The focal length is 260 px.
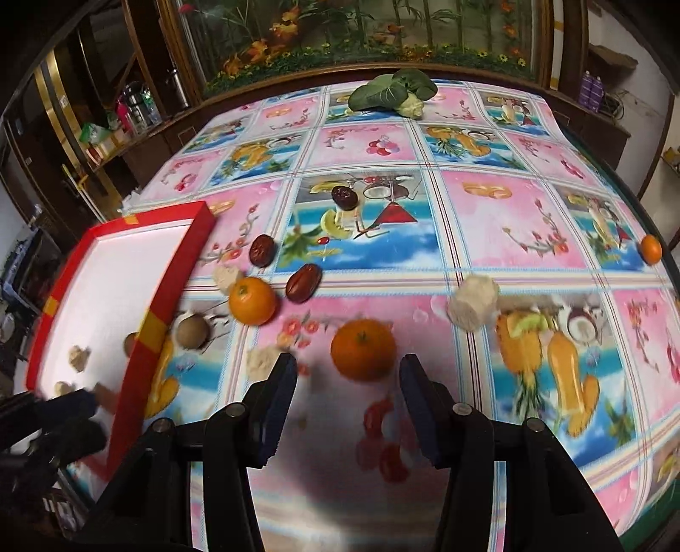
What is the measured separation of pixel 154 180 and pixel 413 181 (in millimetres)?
432

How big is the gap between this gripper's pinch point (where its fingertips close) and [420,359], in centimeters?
4.4

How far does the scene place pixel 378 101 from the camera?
0.34 m

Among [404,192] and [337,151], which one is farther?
[337,151]

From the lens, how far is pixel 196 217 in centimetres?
21.0

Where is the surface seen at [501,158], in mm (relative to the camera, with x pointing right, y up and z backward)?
(196, 168, -258)

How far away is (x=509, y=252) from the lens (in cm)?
17.7

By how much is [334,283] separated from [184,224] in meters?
0.19

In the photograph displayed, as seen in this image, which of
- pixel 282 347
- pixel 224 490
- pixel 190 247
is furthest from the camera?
pixel 190 247

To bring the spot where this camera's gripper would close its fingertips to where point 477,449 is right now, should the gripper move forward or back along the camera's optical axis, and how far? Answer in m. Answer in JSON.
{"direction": "back", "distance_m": 0.074}

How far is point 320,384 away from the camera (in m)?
0.14

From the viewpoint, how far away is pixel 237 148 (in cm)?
35.6

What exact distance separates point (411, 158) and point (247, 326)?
244 mm

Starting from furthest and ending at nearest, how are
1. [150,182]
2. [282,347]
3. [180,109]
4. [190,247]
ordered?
1. [180,109]
2. [150,182]
3. [190,247]
4. [282,347]

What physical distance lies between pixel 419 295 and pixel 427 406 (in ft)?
0.32

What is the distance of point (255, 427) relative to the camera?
6.9cm

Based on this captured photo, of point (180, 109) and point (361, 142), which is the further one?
point (180, 109)

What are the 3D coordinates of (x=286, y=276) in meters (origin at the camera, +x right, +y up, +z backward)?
(-0.045, 0.011, -0.191)

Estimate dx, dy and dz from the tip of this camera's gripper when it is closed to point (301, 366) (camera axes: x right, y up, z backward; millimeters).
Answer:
(-28, -9, -21)

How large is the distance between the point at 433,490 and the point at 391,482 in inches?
0.90

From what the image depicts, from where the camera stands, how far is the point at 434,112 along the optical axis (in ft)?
1.16

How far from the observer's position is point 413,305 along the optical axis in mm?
164

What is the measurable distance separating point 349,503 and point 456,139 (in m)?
0.40

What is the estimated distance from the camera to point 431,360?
14.2cm

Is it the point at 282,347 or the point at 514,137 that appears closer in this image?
the point at 282,347

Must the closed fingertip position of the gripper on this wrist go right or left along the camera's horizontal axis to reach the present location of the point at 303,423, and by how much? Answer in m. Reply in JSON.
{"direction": "left", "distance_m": 0.025}

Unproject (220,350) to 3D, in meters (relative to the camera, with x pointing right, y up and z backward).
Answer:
(-0.087, -0.041, -0.163)
